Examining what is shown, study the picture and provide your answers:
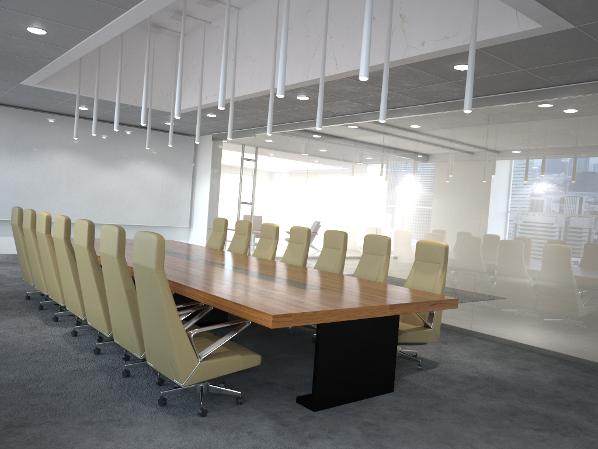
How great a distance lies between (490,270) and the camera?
7403mm

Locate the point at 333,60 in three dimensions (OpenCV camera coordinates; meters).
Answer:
(0.46, -2.19, 6.94)

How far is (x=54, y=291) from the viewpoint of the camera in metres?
6.49

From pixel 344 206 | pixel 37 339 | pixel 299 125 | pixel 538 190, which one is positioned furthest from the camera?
pixel 299 125

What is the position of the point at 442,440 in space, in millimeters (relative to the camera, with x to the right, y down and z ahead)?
(1085, 1627, 3905)

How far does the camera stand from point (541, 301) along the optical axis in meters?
6.82

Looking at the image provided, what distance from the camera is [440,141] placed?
815 centimetres

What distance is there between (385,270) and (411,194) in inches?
93.7

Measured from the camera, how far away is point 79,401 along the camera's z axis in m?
4.15

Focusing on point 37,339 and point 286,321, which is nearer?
point 286,321

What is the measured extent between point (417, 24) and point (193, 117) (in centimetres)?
649

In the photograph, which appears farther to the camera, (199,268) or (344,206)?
(344,206)

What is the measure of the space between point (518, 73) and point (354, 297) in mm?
3653

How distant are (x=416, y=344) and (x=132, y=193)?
9622 mm

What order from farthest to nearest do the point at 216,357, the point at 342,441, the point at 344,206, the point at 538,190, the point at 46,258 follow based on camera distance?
1. the point at 344,206
2. the point at 538,190
3. the point at 46,258
4. the point at 216,357
5. the point at 342,441

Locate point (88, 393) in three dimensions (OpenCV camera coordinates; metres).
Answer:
(-1.76, 1.41, 4.33)

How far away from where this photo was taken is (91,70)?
954 cm

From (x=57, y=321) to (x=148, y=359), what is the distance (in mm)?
2991

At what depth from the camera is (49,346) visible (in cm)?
555

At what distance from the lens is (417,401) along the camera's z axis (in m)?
4.69

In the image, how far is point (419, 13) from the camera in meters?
5.85

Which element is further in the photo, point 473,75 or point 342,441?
point 473,75

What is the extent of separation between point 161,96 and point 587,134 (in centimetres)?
764
